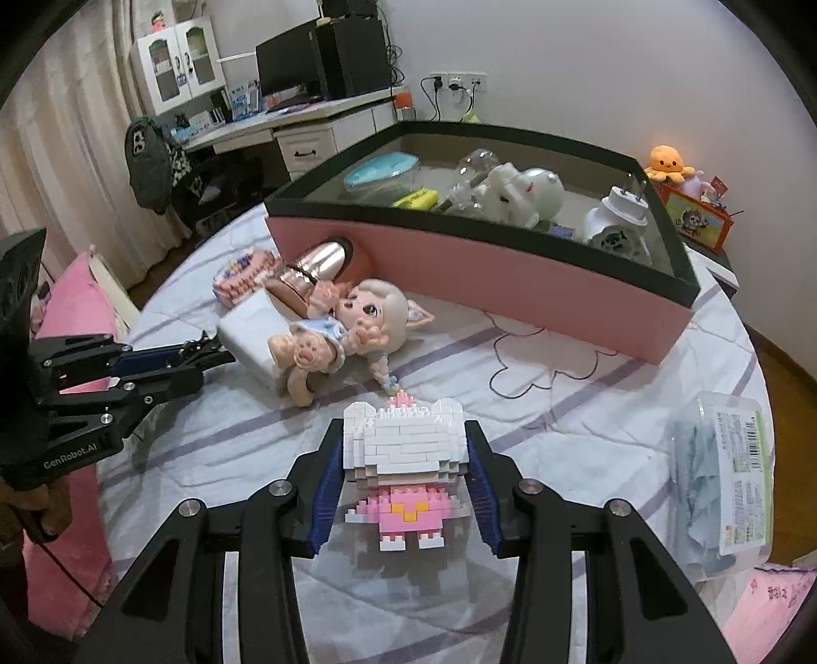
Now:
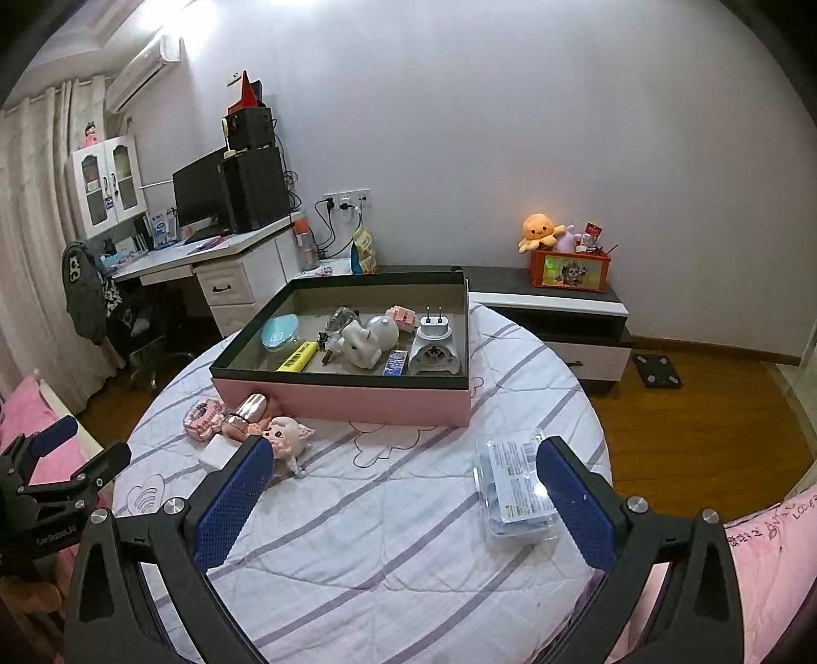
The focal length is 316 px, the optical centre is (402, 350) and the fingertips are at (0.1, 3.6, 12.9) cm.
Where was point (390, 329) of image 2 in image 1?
[556, 191]
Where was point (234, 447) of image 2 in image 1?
[284, 320]
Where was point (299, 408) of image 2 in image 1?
[406, 274]
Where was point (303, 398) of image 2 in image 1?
[416, 257]
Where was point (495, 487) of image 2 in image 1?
[709, 485]
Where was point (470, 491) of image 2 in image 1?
[662, 477]
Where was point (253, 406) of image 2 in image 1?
[327, 259]
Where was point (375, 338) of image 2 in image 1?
[535, 195]
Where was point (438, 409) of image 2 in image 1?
[636, 325]
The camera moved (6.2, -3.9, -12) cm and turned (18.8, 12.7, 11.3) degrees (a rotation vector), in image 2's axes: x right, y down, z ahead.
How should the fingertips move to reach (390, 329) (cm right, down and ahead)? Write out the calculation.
In image 1: (556, 191)
Lens distortion: too large to triangulate
Depth: about 36.4 cm
Right of the camera = (x - centre x) * depth / focal length = (390 - 402) * 36.4 / 316 = -1.4 cm
Down from the camera = (y - centre y) * depth / focal length = (329 - 350) * 36.4 / 316 = -2.4 cm
Offset = (right, down, depth) - fingertips = (-1.4, -2.4, 36.4) - (0.1, 3.6, 12.9) = (-1.5, -6.0, 23.5) cm
Between the fingers? no
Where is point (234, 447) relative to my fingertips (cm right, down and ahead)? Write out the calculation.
In image 1: (284, 320)
Lens distortion: too large to triangulate
Depth: about 25.6 cm
Right of the camera: about -15.8 cm
Down from the camera: about 9.1 cm
Offset = (right, down, depth) - fingertips = (-15.8, 9.1, 25.6) - (0.1, 3.6, 12.9) = (-15.9, 5.5, 12.7) cm
Between the fingers? no
